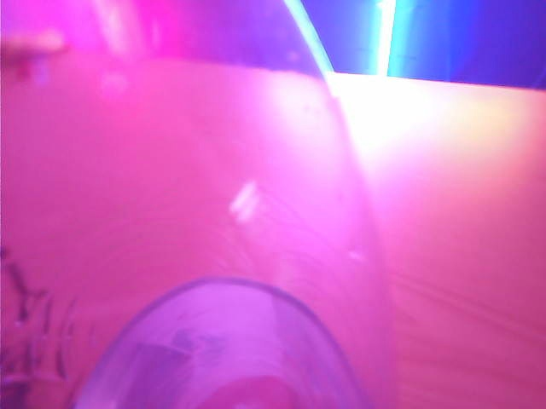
How far from the camera would you say the surface at (469, 75) is, in inches? Answer: 63.3
How far from the camera would you say the surface at (430, 302) is, in inches? Answer: 10.3
How far from the camera would you say the surface at (522, 320) is, in inches? Answer: 9.7
How far from the camera would you say the surface at (513, 145) is, in inches? Answer: 15.7
How far from the camera would you say the surface at (508, 40) is, in inches? Answer: 57.5
How far from the camera would you say the surface at (420, 340) is, in inches? Answer: 9.5
Could you estimate how far the surface at (456, 31) is from the camera, in inches? Answer: 60.1
How far is the surface at (469, 75) to the surface at (508, 40), in inches? Answer: 7.3
